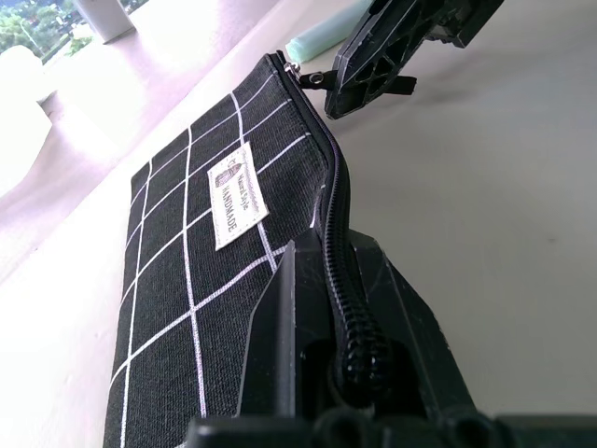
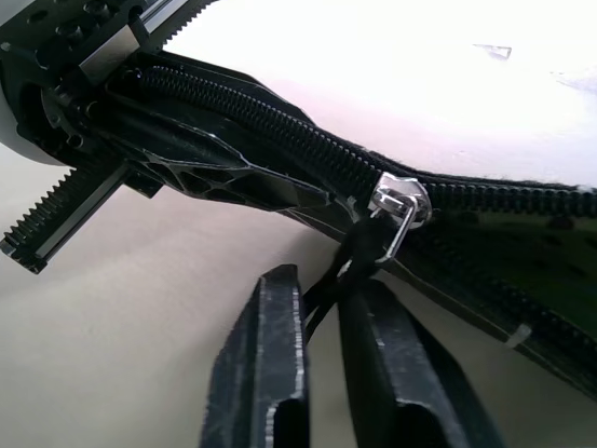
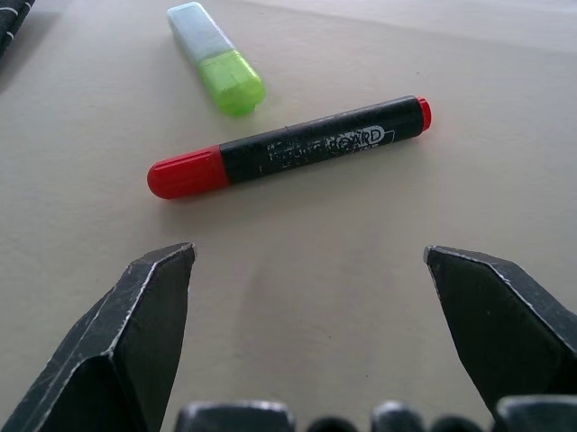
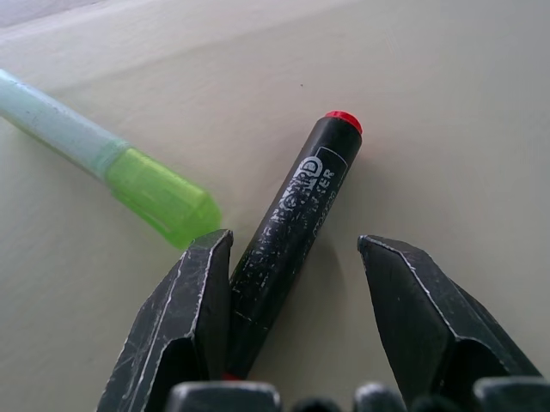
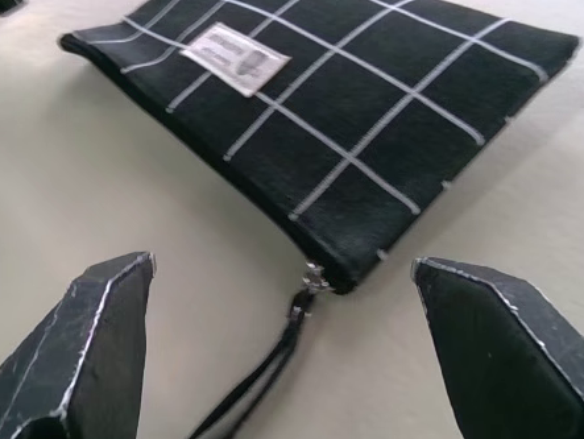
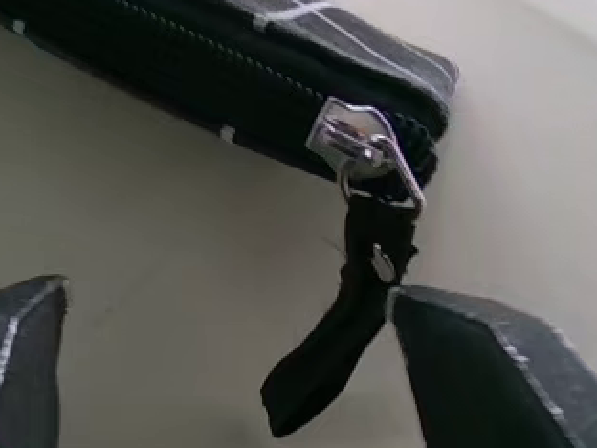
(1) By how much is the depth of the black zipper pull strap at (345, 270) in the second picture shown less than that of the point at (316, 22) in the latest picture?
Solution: 4.8 cm
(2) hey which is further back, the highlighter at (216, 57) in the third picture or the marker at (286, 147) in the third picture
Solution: The highlighter
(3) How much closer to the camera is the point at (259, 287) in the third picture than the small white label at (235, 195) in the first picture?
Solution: 2.2 cm
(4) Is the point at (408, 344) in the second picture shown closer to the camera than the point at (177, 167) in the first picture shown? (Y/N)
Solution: Y
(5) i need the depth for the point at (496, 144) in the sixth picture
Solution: 18.6 cm
